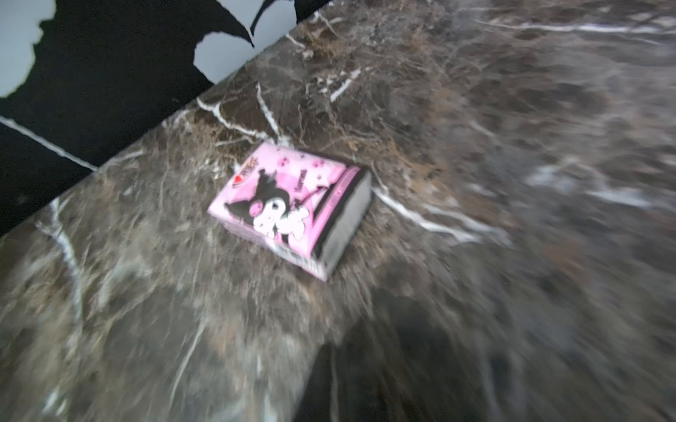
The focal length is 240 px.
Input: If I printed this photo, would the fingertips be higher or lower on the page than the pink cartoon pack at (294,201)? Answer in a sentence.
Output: The fingertips are lower in the photo.
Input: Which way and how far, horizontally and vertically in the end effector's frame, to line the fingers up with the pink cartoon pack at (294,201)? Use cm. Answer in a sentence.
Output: To center the pink cartoon pack at (294,201) on the tool axis, the gripper moves 2.0 centimeters to the left and 4.3 centimeters up.
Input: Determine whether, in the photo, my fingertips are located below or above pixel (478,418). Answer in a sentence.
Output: The fingertips appear above pixel (478,418) in the photo.
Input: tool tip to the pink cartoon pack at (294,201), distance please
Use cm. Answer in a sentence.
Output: The distance separating the pink cartoon pack at (294,201) from the fingertips is 6.4 centimeters.
